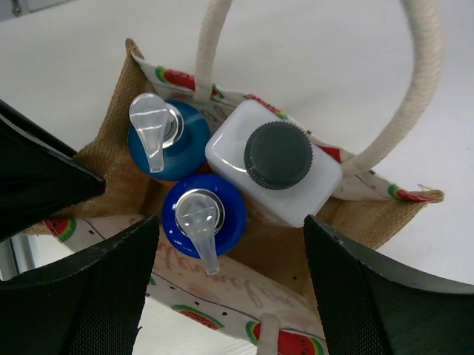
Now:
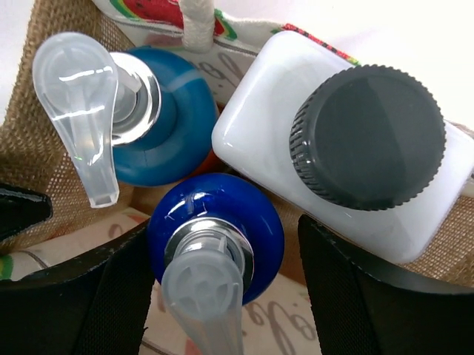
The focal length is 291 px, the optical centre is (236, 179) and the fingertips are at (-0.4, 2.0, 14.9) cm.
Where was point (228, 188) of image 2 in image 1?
[213, 183]
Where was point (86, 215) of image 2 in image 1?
[114, 208]
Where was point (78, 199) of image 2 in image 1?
[114, 194]
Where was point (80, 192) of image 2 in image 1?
[116, 189]
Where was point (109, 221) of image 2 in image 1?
[128, 216]
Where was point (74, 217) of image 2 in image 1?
[108, 207]
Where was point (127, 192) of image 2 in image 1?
[140, 201]
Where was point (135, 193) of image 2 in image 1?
[144, 202]
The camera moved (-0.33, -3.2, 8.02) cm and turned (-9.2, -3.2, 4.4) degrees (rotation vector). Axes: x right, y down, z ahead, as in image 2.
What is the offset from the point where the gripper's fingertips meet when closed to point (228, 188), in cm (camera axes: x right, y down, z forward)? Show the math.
In image 1: (213, 183)
Lens distortion: small
With the camera's turn undone = (213, 183) rotated by (9.2, 3.2, -4.4) degrees = (228, 137)
Shift in y = 137 - 188 = -51 px
Pixels from centre = 137 - 179 = -42 px
Depth = (focal length * move down - pixels from centre * move ahead) / shift = (291 * (-3.2) - (-42) * 8.02) / (-51) = (-931.2 - (-336.84)) / (-51) = -594.36 / (-51) = 11.7 cm
Right of the camera = (x - centre x) * depth / focal length = (228 - 236) * 11.7 / 291 = -0.3 cm
Down from the camera = (y - centre y) * depth / focal length = (188 - 179) * 11.7 / 291 = 0.4 cm
Offset = (right, down, depth) - fingertips = (-0.3, 0.4, 11.7) - (-0.4, 2.0, 14.9) = (0.1, -1.6, -3.2) cm
Would the fingertips close on that exact spot? no
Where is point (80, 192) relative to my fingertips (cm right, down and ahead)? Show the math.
In image 1: (116, 189)
Lens distortion: small
With the camera's turn undone = (116, 189) rotated by (9.2, 3.2, -4.4) degrees = (133, 151)
Shift in x = 133 - 80 = 53 px
Pixels from centre = 133 - 236 = -103 px
Depth = (focal length * move right - pixels from centre * move ahead) / shift = (291 * (-0.33) - (-103) * 8.02) / 53 = (-96.03 - (-826.06)) / 53 = 730.03 / 53 = 13.8 cm
Right of the camera = (x - centre x) * depth / focal length = (80 - 236) * 13.8 / 291 = -7.4 cm
Down from the camera = (y - centre y) * depth / focal length = (192 - 179) * 13.8 / 291 = 0.6 cm
Offset = (right, down, depth) - fingertips = (-7.4, 0.6, 13.8) - (-0.4, 2.0, 14.9) = (-7.0, -1.4, -1.1) cm
Would the fingertips close on that exact spot? no
